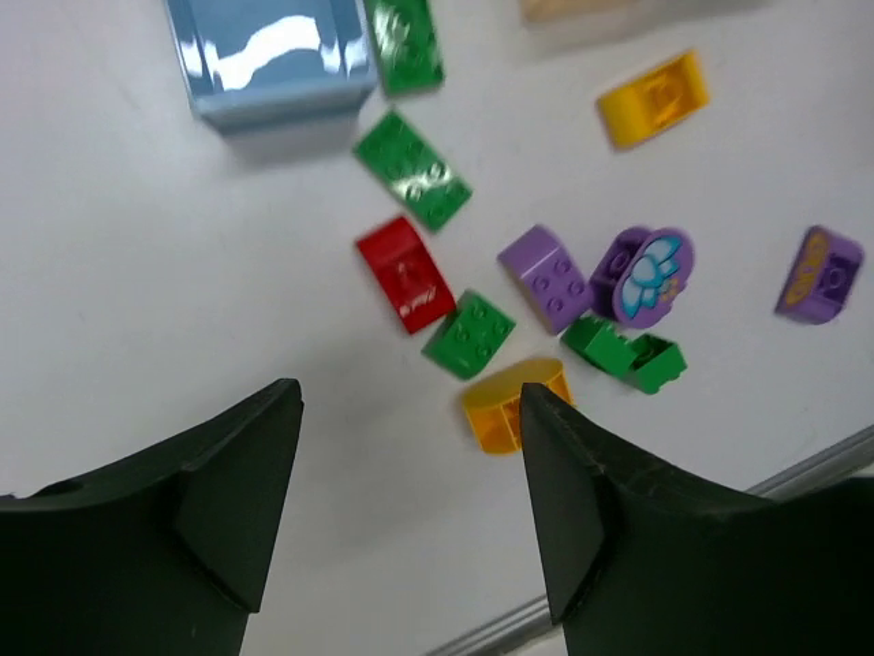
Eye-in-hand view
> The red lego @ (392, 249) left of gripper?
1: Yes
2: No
1: Yes
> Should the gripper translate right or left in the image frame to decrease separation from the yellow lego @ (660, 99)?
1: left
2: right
2: right
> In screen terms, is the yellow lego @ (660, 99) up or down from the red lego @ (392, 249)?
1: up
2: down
1: up
